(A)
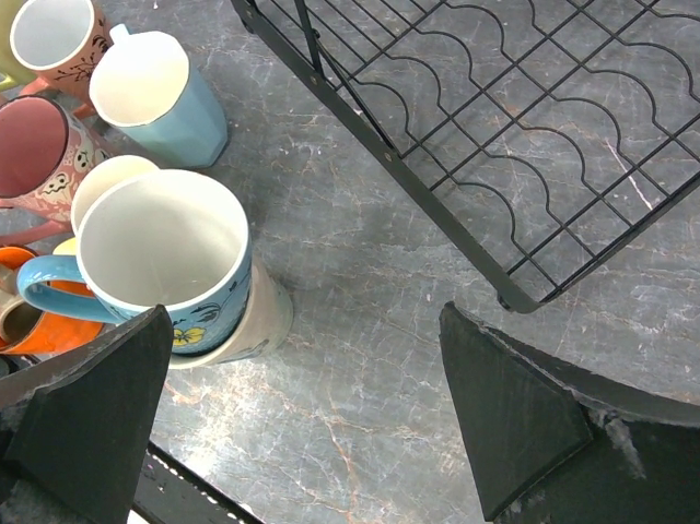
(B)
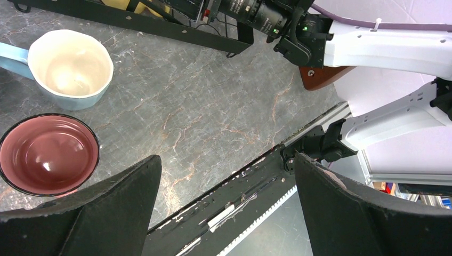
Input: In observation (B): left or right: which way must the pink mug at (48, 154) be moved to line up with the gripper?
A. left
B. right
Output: B
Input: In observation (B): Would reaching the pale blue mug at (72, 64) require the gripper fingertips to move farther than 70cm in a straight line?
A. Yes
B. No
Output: B
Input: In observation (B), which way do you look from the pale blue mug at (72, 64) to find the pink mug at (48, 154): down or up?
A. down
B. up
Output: A
